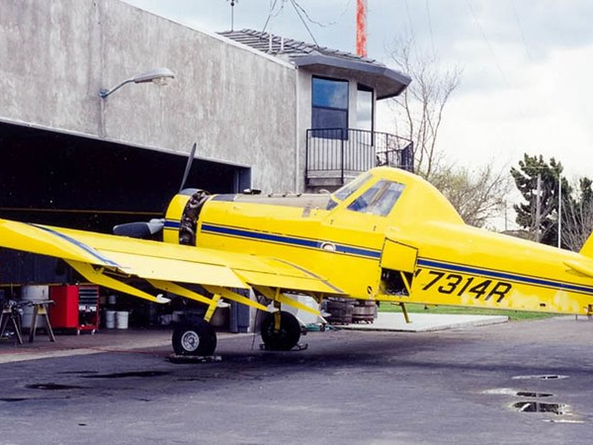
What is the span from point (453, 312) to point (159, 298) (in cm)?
1925

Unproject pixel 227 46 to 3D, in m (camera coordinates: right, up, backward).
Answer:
(-1.46, 3.72, -20.23)

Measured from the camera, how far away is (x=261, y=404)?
9830mm

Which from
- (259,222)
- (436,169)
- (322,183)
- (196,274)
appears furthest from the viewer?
(436,169)

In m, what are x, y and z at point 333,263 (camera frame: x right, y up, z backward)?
(0.57, -0.63, -14.50)

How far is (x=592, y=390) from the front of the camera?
11124 mm

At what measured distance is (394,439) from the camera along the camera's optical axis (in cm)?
784

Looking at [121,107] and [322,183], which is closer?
[121,107]

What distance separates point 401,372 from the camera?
515 inches

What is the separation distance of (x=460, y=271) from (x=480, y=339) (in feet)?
20.4

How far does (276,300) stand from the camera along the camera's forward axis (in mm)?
14573

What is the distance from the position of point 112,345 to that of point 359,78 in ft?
36.7

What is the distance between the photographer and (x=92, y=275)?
1257 cm

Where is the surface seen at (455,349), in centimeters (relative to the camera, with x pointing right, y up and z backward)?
(283, -227, -1688)

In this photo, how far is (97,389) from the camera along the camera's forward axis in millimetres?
10918

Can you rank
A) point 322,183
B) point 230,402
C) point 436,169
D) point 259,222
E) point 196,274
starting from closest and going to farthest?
1. point 230,402
2. point 196,274
3. point 259,222
4. point 322,183
5. point 436,169

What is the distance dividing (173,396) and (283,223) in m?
5.01

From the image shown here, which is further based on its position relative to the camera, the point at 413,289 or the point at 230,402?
the point at 413,289

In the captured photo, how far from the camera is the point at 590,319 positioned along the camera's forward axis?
26242mm

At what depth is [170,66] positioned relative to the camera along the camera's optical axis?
18466 mm

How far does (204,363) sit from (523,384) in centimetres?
470

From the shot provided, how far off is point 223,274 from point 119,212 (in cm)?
1260

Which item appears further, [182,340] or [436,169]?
[436,169]
